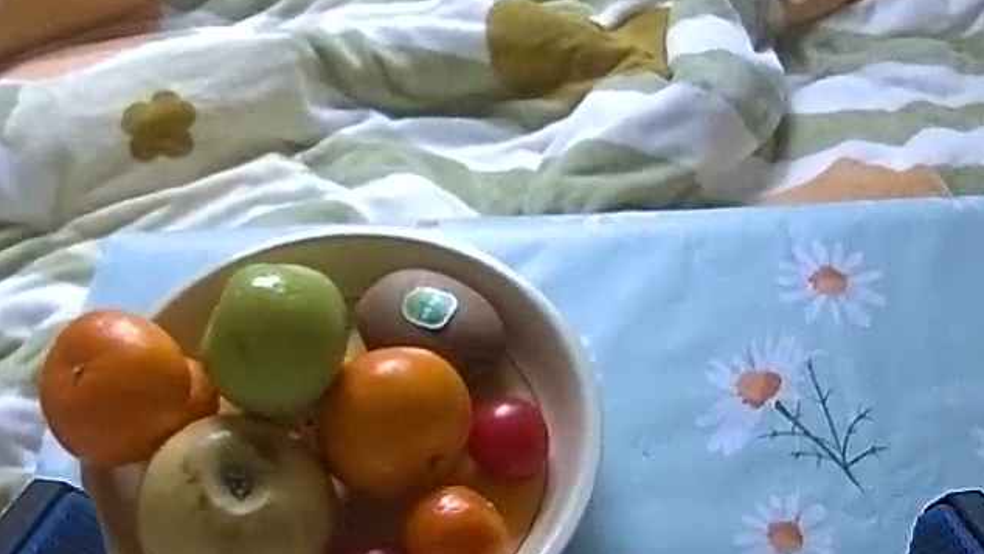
> Hey, how wide's the green apple at (x=281, y=323)? Use a full sentence.
To fit around the green apple at (x=281, y=323), the fingers should spread 48 millimeters.
